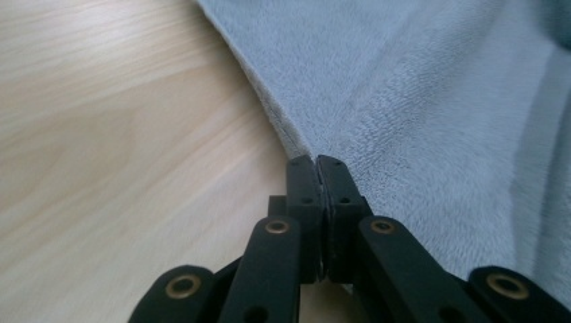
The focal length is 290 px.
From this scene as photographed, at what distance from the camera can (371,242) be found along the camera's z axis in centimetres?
6.5

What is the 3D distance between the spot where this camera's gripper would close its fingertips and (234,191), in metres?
0.033

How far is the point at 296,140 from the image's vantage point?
118 millimetres

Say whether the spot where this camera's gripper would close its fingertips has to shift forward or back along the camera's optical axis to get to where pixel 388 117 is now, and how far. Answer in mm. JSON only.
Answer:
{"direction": "forward", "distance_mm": 28}

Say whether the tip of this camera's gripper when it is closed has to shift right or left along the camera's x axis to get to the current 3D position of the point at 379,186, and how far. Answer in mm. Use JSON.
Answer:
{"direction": "right", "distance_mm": 27}

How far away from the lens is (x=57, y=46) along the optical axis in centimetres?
13.6

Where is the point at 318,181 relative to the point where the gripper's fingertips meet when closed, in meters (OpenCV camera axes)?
(0.001, -0.001, -0.023)

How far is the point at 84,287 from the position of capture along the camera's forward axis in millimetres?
94

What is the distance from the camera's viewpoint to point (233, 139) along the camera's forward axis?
0.135 m

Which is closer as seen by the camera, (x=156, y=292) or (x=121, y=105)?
(x=156, y=292)

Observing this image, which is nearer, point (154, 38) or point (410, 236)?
point (410, 236)

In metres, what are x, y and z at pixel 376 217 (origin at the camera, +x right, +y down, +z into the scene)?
(0.023, 0.014, 0.075)

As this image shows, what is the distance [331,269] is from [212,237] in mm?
51

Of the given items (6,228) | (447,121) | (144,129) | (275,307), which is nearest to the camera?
(275,307)

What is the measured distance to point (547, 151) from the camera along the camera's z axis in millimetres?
168

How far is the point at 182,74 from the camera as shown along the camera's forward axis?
0.479 feet

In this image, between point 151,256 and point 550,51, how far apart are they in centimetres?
30.8

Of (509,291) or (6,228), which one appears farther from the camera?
(6,228)

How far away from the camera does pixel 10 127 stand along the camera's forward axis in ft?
0.371

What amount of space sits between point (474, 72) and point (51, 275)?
0.809 ft

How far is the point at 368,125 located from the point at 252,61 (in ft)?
0.223

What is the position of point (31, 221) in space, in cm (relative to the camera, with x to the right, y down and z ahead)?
(-8.7, 2.0, 9.9)

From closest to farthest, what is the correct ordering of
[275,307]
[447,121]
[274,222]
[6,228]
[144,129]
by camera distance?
[275,307], [274,222], [6,228], [144,129], [447,121]

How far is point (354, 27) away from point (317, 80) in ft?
0.189

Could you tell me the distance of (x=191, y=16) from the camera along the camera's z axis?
16.8 cm

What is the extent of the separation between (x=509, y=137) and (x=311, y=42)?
0.425 ft

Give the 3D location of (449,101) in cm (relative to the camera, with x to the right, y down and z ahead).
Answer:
(9.7, -3.6, 17.3)
